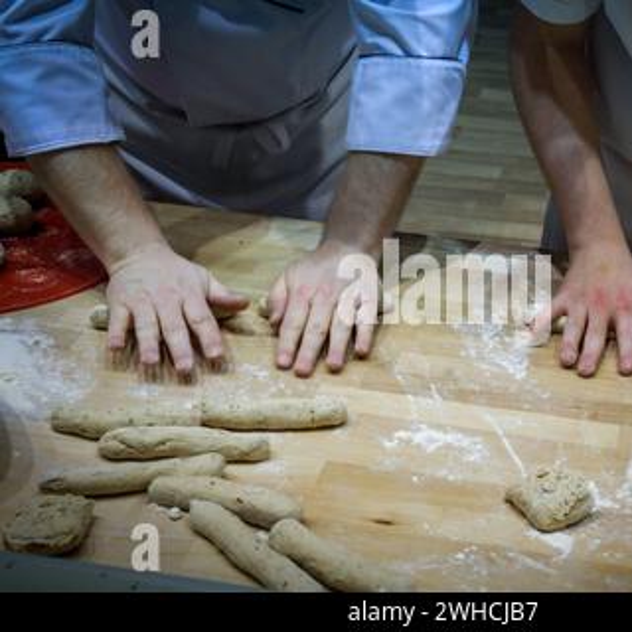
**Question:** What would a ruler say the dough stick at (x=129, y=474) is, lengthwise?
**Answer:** ~0.22 meters

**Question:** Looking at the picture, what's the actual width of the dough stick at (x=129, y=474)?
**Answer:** ~0.04 meters

